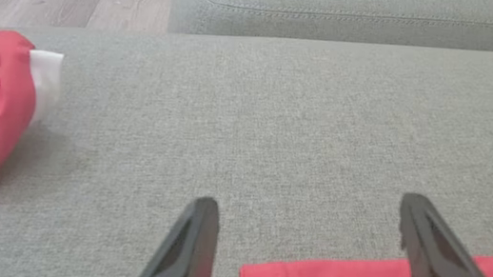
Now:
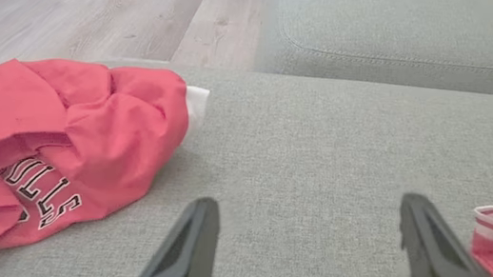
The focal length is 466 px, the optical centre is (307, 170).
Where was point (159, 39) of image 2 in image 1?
[72, 4]
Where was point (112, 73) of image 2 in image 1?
out of view
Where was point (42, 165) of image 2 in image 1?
out of view
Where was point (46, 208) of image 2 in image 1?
out of view
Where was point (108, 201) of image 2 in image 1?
out of view
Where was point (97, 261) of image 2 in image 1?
out of view
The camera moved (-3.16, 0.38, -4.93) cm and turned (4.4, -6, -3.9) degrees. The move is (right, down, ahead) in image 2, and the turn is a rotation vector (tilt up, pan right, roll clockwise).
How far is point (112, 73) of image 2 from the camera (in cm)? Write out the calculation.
Match in image 1: out of view, so can't triangulate
Estimated depth ≈ 34.1 cm
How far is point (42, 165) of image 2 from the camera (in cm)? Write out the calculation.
Match in image 1: out of view, so can't triangulate
Estimated depth ≈ 26.3 cm
